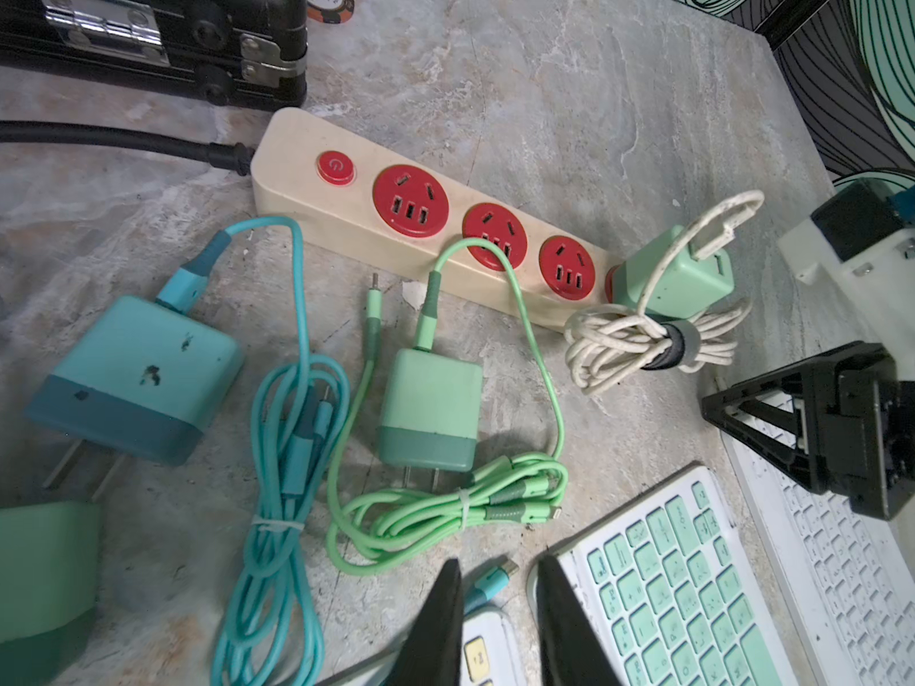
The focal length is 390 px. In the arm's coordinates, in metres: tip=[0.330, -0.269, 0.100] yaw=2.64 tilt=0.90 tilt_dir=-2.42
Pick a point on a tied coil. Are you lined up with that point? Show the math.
Tied coil: pixel (649, 347)
Going straight down, the gripper lands at: (427, 543)
Error right in the image ≈ 0.085 m
Error up in the image ≈ 0.076 m
Image right, in the arm's axes = (cos(yaw), sin(yaw)) = (cos(2.64), sin(2.64)) = (-0.877, 0.481)
Image up, in the arm's axes = (-sin(yaw), cos(yaw)) = (-0.481, -0.877)
Move = error right × image right + error up × image up = 0.085 × (-0.877, 0.481) + 0.076 × (-0.481, -0.877) = (-0.111, -0.026) m
Target = tip + move = (0.330, -0.269) + (-0.111, -0.026) = (0.219, -0.295) m
Length of the move = √((-0.111)² + (-0.026)²) = 0.114 m
Lined up (within 0.02 m)? 0.114 ≥ 0.02, so no
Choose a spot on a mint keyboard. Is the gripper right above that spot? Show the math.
Mint keyboard: pixel (672, 593)
Going straight down, the gripper lands at: (427, 543)
Error right in the image ≈ 0.144 m
Error up in the image ≈ -0.030 m
Image right, in the arm's axes = (cos(yaw), sin(yaw)) = (cos(2.64), sin(2.64)) = (-0.877, 0.481)
Image up, in the arm's axes = (-sin(yaw), cos(yaw)) = (-0.481, -0.877)
Move = error right × image right + error up × image up = 0.144 × (-0.877, 0.481) + (-0.030) × (-0.481, -0.877) = (-0.112, 0.096) m
Target = tip + move = (0.330, -0.269) + (-0.112, 0.096) = (0.218, -0.173) m
Length of the move = √((-0.112)² + 0.096²) = 0.148 m
Lined up (within 0.02 m)? 0.148 ≥ 0.02, so no
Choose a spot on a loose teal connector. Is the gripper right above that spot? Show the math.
Loose teal connector: pixel (489, 589)
Going straight down, the gripper lands at: (427, 543)
Error right in the image ≈ 0.031 m
Error up in the image ≈ -0.019 m
Image right, in the arm's axes = (cos(yaw), sin(yaw)) = (cos(2.64), sin(2.64)) = (-0.877, 0.481)
Image up, in the arm's axes = (-sin(yaw), cos(yaw)) = (-0.481, -0.877)
Move = error right × image right + error up × image up = 0.031 × (-0.877, 0.481) + (-0.019) × (-0.481, -0.877) = (-0.018, 0.032) m
Target = tip + move = (0.330, -0.269) + (-0.018, 0.032) = (0.312, -0.237) m
Length of the move = √((-0.018)² + 0.032²) = 0.037 m
Lined up (within 0.02 m)? 0.037 ≥ 0.02, so no
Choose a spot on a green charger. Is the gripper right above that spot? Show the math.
Green charger: pixel (678, 279)
Going straight down, the gripper lands at: (427, 543)
Error right in the image ≈ 0.099 m
Error up in the image ≈ 0.107 m
Image right, in the arm's axes = (cos(yaw), sin(yaw)) = (cos(2.64), sin(2.64)) = (-0.877, 0.481)
Image up, in the arm's axes = (-sin(yaw), cos(yaw)) = (-0.481, -0.877)
Move = error right × image right + error up × image up = 0.099 × (-0.877, 0.481) + 0.107 × (-0.481, -0.877) = (-0.138, -0.046) m
Target = tip + move = (0.330, -0.269) + (-0.138, -0.046) = (0.192, -0.315) m
Length of the move = √((-0.138)² + (-0.046)²) = 0.145 m
Lined up (within 0.02 m)? 0.145 ≥ 0.02, so no
